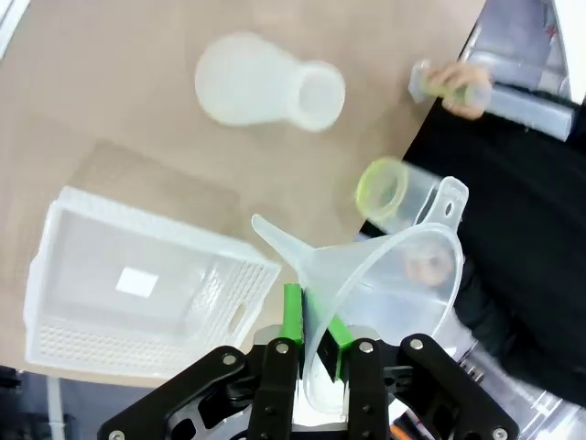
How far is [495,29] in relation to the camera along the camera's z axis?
6.085ft

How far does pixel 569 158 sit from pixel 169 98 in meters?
0.605

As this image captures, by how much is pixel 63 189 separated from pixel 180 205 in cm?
14.5

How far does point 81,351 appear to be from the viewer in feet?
1.127

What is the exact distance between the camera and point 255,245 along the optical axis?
47.9 cm

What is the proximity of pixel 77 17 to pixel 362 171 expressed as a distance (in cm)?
45.7

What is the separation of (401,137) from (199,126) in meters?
0.351

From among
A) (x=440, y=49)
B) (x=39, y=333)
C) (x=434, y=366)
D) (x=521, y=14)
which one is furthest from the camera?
(x=521, y=14)

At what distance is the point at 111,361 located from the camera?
14.18 inches

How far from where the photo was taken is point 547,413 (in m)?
2.088

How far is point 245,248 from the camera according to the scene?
43.8cm

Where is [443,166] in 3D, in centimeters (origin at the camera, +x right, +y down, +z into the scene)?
(27.6, -11.0, 56.6)

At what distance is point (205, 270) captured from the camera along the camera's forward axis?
45.1cm

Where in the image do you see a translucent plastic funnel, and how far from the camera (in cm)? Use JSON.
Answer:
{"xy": [394, 276], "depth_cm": 17.7}

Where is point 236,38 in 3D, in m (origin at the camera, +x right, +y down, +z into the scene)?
(-0.066, -0.212, 0.330)

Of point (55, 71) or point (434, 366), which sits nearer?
point (434, 366)

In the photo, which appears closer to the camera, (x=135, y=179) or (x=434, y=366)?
(x=434, y=366)

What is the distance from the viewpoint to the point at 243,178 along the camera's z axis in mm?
419
